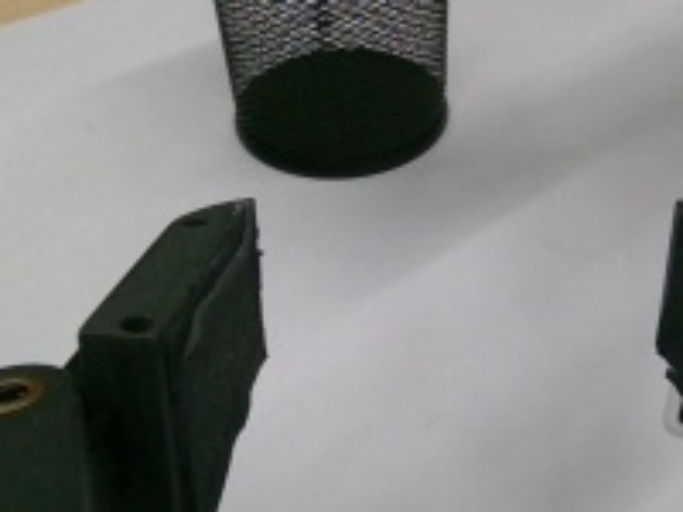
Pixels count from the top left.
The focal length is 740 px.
### What's the camera depth reading for the point at (531, 226)?
0.244 meters.

### Quick check: how far is the point at (298, 438) from the point at (531, 226)?
0.106 meters.

### In this picture, how far from the camera is the point at (633, 175)?
0.259 meters.

### Can you tell how far the point at (298, 438) is from the camera?
0.192 meters.

### Compute the depth of the point at (322, 158) in camera coordinates.
0.265 meters.

### I want to know how far the point at (35, 179) is from the camera.
0.281 meters.

### How far are the point at (425, 244) and the point at (633, 175) from each other?
0.084 meters.

